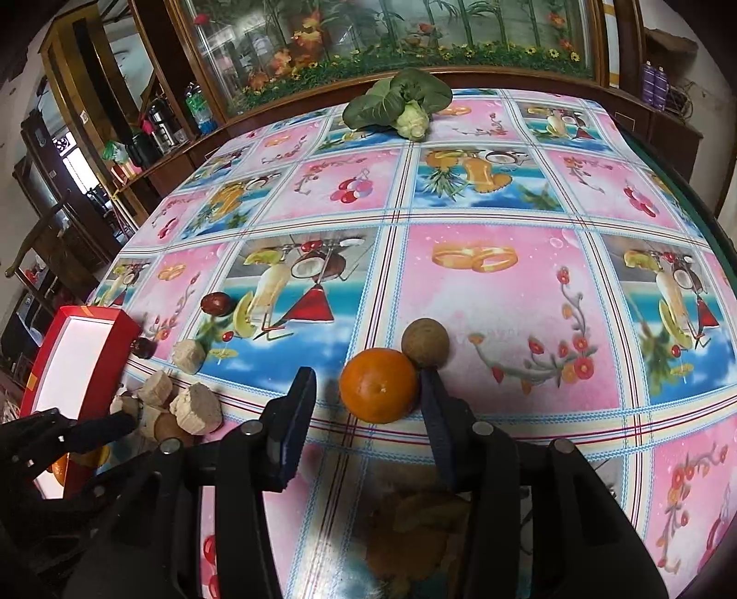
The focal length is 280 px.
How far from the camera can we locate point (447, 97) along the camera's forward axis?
26.3cm

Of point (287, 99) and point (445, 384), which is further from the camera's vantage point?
point (287, 99)

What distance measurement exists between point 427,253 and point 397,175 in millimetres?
106

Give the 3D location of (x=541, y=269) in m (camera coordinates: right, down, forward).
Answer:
(0.101, -0.020, 0.140)

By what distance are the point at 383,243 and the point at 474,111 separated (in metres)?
0.284

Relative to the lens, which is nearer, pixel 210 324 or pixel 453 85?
pixel 210 324

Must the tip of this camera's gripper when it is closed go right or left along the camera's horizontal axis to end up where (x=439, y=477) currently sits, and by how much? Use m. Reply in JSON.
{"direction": "right", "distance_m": 0.028}

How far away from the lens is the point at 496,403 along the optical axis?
10.6 centimetres

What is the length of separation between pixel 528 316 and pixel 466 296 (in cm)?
3.5

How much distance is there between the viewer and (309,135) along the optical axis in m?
0.370

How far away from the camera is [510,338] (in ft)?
0.400

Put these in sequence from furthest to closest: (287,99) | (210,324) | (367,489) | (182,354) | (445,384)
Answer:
(287,99)
(210,324)
(182,354)
(445,384)
(367,489)

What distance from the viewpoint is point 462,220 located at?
0.178 meters

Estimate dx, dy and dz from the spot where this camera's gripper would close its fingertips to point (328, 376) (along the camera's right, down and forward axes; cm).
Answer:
(-1.9, -0.2, 0.4)

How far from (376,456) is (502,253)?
130 millimetres

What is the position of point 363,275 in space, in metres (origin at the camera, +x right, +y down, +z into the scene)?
(-0.001, -0.017, 0.168)

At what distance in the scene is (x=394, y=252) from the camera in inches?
6.81

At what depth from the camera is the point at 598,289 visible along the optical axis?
0.121 m

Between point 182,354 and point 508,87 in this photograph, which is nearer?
point 182,354

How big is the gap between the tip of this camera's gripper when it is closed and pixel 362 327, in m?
0.030

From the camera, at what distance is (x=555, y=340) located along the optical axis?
11.4 centimetres

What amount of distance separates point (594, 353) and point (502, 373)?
0.052m

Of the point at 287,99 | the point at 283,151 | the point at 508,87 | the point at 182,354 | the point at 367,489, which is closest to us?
the point at 367,489

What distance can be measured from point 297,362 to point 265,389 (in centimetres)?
2.2

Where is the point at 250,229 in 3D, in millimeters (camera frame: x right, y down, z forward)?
(-104, -67, 237)

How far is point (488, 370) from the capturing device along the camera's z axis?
0.116 m

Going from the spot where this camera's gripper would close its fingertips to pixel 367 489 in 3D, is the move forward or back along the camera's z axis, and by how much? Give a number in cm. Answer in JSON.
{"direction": "back", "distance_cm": 3.2}
